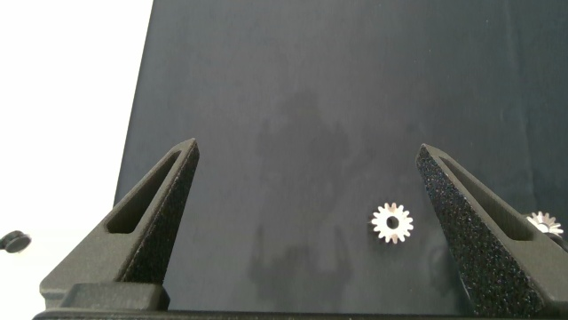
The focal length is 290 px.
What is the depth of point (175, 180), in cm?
9.6
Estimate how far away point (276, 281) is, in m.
0.381
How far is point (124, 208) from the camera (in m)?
0.083
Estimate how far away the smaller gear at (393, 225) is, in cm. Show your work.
Actual span ≈ 5.0 cm
Endpoints: (383, 207), (402, 241)
Span in the image = √((402 - 383)² + (241 - 207)²) = 39 px
Distance from the camera = focal length × actual span / span in the image = 290 × 5.0 / 39 = 37.2 cm
